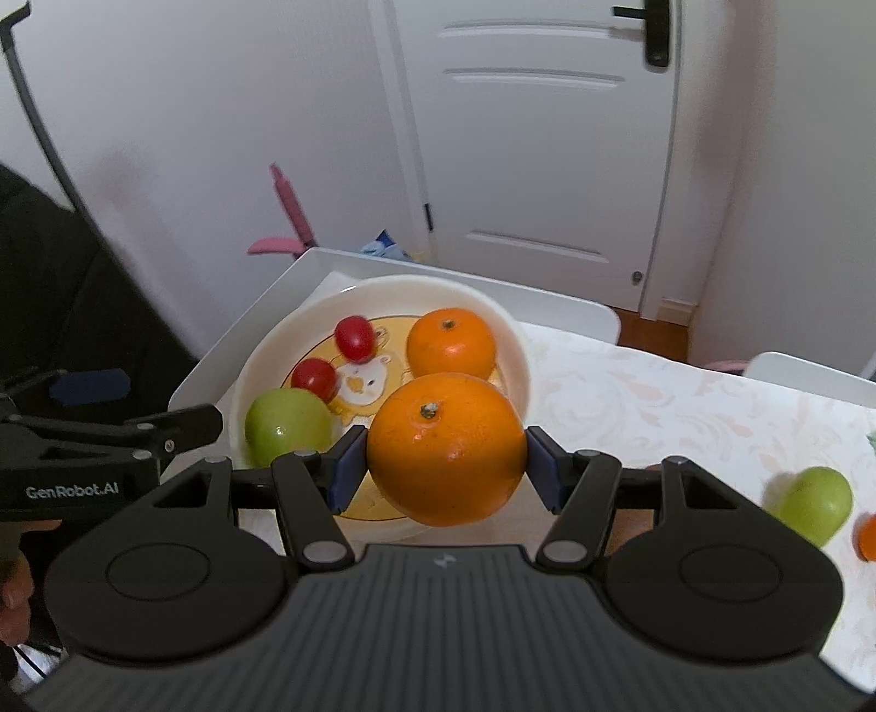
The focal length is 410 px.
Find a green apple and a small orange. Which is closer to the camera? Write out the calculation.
Green apple: at (287, 419), depth ≈ 21.0 cm
Small orange: at (445, 441), depth ≈ 11.5 cm
Compare the depths: 11.5 < 21.0
Closer: small orange
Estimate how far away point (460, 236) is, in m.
1.39
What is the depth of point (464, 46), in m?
0.88
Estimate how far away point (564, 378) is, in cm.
26.8
